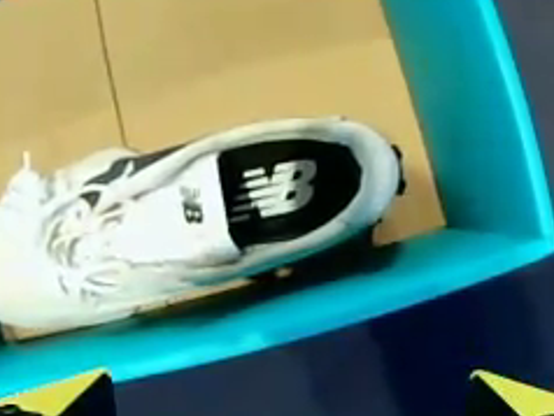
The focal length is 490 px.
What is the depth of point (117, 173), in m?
0.27
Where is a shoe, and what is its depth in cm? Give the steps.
Position in the image: (112, 235)
Endpoints: (170, 148), (192, 291)
Apparent span = √((192 − 170)² + (291 − 148)²) = 145 px
Actual span ≈ 7.3 cm
Depth = focal length × actual span / apparent span = 490 × 7.3 / 145 = 24.7 cm
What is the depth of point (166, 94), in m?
0.34
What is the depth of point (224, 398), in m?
0.34
